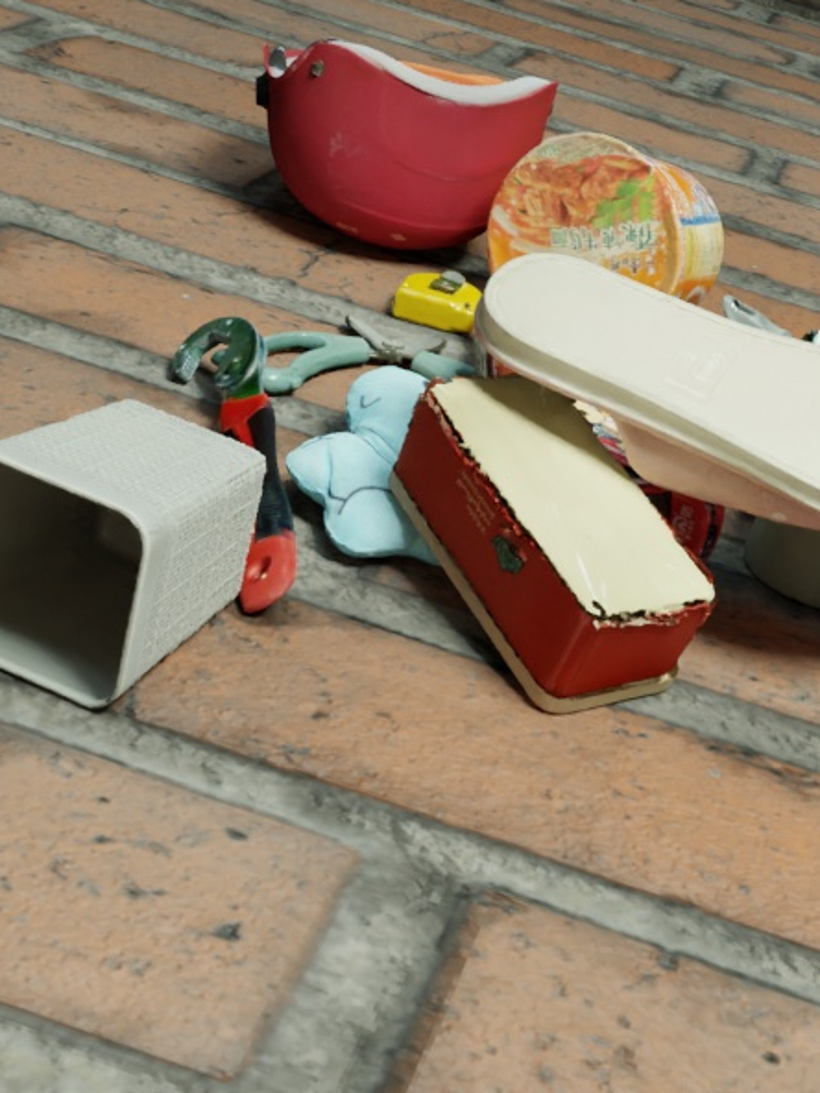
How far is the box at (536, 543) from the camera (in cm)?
81.0
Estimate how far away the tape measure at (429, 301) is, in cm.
116.1
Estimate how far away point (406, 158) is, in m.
1.194
